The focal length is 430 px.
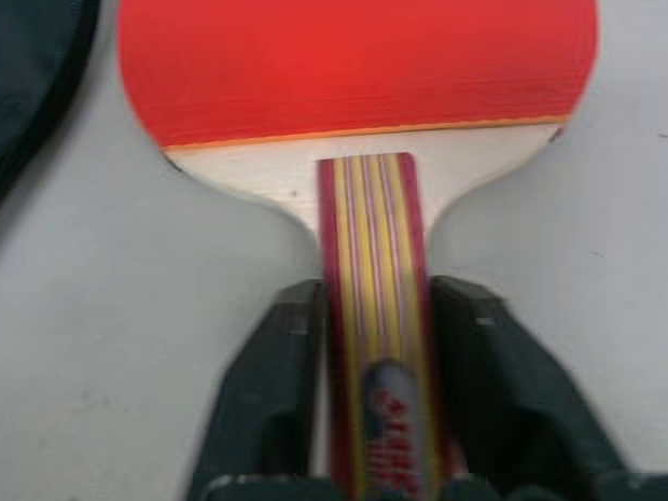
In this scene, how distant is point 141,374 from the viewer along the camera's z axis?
103mm

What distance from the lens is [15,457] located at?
3.90 inches

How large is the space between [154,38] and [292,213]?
63 millimetres

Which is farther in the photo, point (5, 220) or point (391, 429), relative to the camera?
point (5, 220)

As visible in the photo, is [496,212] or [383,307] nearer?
[383,307]

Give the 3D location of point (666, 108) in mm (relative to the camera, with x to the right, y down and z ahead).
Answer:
(95, -41, 122)

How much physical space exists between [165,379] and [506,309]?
80 mm

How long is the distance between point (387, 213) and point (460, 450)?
0.051 m

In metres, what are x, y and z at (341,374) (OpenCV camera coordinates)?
(0.001, 0.025, 0.086)

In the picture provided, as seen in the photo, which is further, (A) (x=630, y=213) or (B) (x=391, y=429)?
(A) (x=630, y=213)

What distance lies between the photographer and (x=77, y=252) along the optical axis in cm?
11.2

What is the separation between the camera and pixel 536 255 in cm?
11.1

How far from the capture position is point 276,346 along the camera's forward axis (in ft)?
0.223

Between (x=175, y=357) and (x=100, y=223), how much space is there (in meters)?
0.043

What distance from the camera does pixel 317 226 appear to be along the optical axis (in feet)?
0.330

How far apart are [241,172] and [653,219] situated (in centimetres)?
10.9

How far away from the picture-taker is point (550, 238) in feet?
0.369

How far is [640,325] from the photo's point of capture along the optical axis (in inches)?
4.11

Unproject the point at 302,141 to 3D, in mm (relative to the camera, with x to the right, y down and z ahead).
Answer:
(-8, -28, 109)

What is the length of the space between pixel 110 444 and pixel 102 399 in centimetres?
1.1

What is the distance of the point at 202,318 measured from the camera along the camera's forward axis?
10.7 cm
